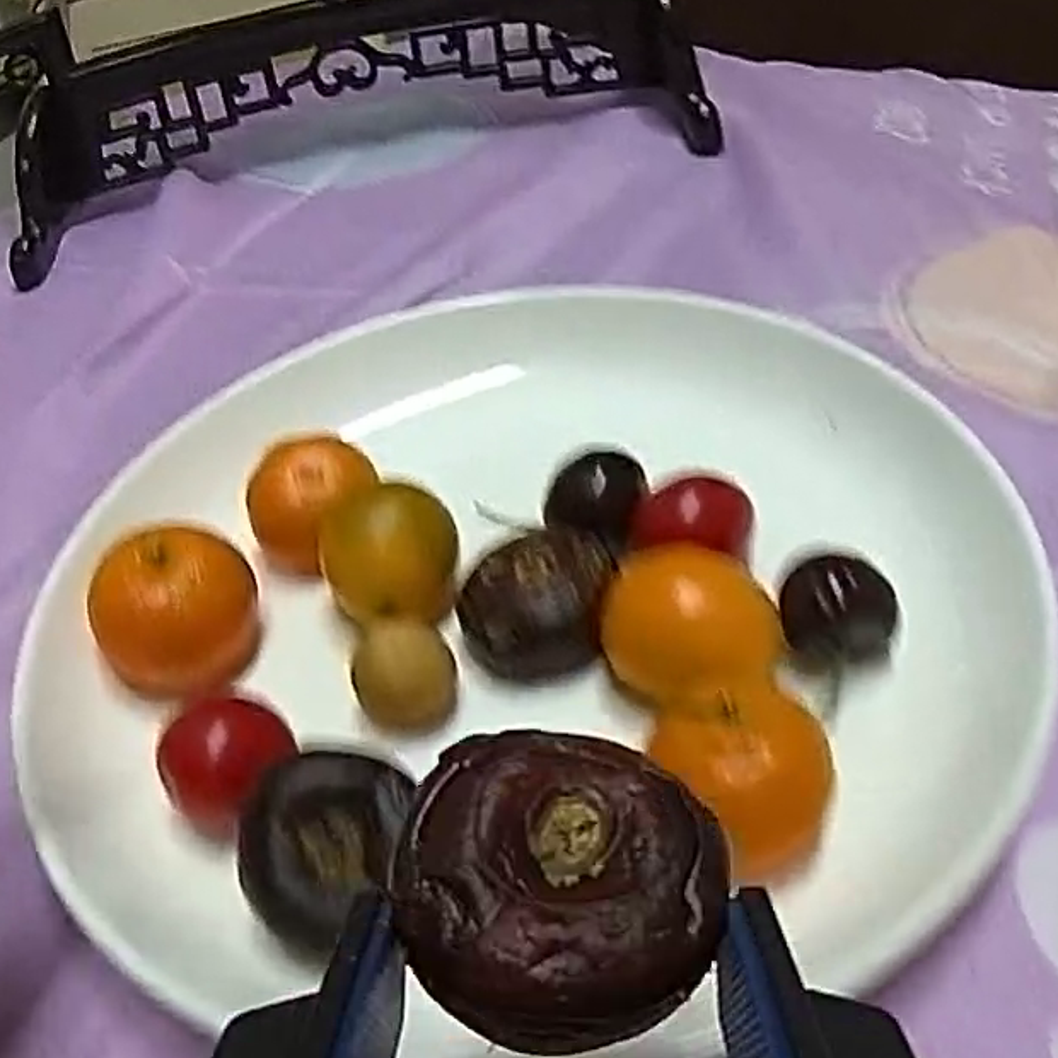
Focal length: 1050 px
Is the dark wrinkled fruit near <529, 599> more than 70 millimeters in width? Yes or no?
no

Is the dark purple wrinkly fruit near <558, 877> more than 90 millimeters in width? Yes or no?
no

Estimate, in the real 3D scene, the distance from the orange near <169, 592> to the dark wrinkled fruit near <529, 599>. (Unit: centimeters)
about 9.0 centimeters

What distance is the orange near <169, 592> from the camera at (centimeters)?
about 24.7 centimeters

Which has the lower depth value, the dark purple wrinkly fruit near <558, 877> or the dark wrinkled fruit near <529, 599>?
the dark purple wrinkly fruit

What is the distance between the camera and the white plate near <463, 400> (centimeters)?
about 32.8 centimeters

